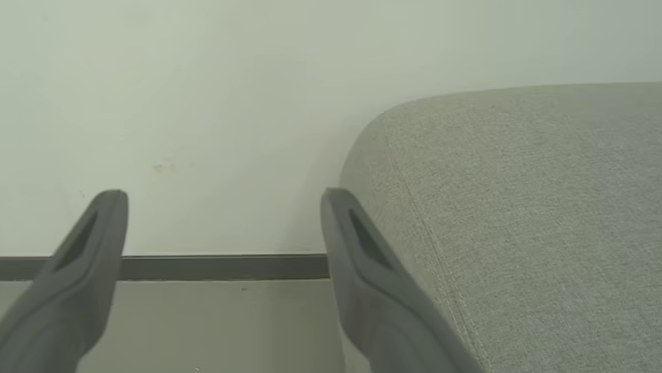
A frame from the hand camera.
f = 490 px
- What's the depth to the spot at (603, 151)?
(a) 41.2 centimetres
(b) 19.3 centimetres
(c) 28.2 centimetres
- (a) 41.2 centimetres
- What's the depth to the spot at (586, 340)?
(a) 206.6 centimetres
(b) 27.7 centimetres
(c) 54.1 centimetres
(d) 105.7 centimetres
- (b) 27.7 centimetres
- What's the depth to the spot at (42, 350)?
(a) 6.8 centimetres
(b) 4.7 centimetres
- (a) 6.8 centimetres
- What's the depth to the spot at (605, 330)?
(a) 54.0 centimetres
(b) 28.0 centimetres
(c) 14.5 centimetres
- (b) 28.0 centimetres
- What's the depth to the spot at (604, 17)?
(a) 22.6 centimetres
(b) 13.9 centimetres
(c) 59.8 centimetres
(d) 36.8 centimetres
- (c) 59.8 centimetres
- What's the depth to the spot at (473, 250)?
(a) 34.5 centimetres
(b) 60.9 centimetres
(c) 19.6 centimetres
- (a) 34.5 centimetres
